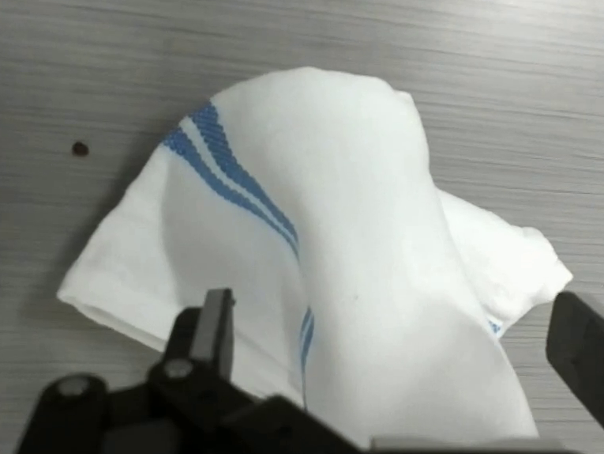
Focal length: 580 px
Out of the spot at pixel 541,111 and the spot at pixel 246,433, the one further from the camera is the spot at pixel 541,111.
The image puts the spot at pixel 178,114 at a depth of 23 centimetres.
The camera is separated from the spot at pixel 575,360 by 15 centimetres.
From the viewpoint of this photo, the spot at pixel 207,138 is 20 centimetres away.
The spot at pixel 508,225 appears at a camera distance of 25 centimetres.
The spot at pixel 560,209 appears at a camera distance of 27 centimetres.
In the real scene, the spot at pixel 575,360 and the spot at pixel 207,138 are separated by 13 centimetres, point to point.
